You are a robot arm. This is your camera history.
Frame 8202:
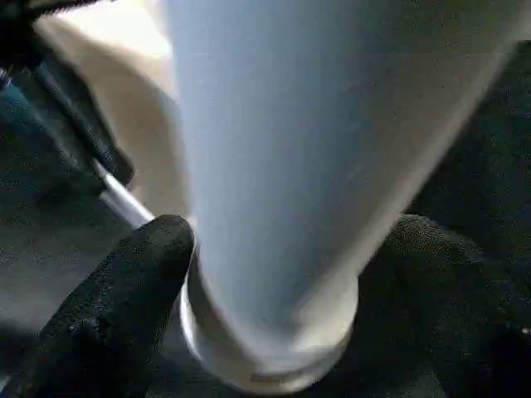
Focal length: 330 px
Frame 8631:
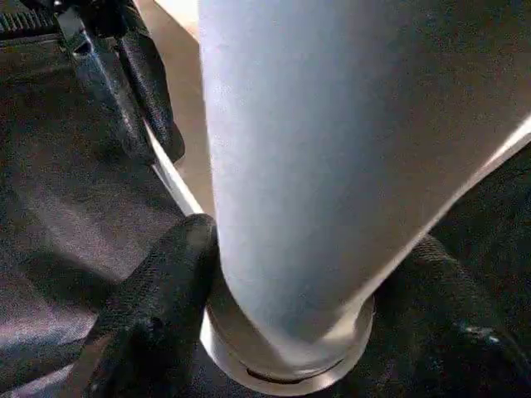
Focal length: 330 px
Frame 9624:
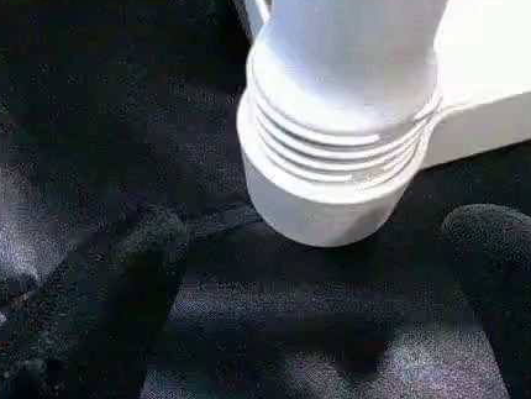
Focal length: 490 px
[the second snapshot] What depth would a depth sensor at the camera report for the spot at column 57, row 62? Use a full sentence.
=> The spot at column 57, row 62 appears at a camera distance of 24.4 cm.
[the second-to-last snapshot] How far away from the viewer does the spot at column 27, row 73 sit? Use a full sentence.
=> The distance from the camera to the spot at column 27, row 73 is 23.5 cm.
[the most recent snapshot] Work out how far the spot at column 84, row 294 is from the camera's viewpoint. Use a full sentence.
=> Relative to the camera, the spot at column 84, row 294 sits at a depth of 7.2 cm.
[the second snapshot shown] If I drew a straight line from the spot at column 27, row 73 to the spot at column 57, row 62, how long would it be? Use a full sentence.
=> As the crow flies, the spot at column 27, row 73 to the spot at column 57, row 62 is 2.2 cm.
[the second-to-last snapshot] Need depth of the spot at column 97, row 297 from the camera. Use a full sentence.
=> The spot at column 97, row 297 sits 15.0 cm from the camera.
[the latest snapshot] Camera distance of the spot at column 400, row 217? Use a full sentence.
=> The spot at column 400, row 217 appears at a camera distance of 16.8 cm.
